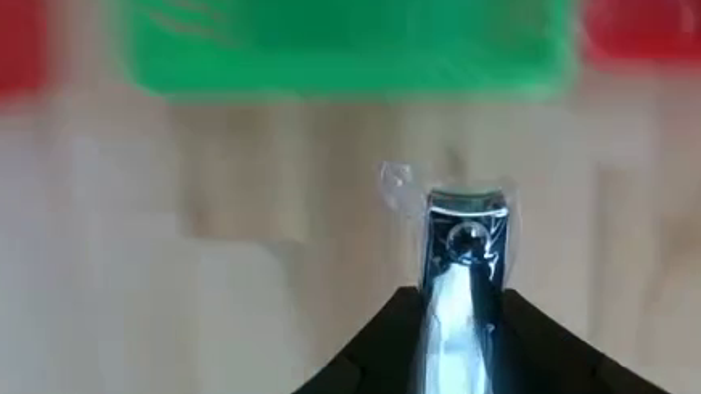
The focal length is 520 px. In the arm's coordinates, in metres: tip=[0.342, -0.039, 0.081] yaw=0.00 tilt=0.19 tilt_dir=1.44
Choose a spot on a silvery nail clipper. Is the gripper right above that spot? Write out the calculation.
Silvery nail clipper: at (459, 333)
Going straight down, the gripper lands at: (456, 309)
Gap right in the picture ≈ -0.001 m
Gap up in the picture ≈ 0.000 m
Picture right, in the arm's axes = (cos(yaw), sin(yaw)) = (cos(0.00), sin(0.00)) = (1.000, 0.000)
Picture up, in the arm's axes = (-sin(yaw), cos(yaw)) = (0.000, 1.000)
Move = gap right × picture right + gap up × picture up = -0.001 × (1.000, 0.000) + 0.000 × (0.000, 1.000) = (-0.001, 0.000) m
Goal = tip + move = (0.342, -0.039) + (-0.001, 0.000) = (0.341, -0.039) m
Length of the move = √((-0.001)² + 0.000²) = 0.001 m
Lined up (within 0.02 m)? 0.001 < 0.02, so yes
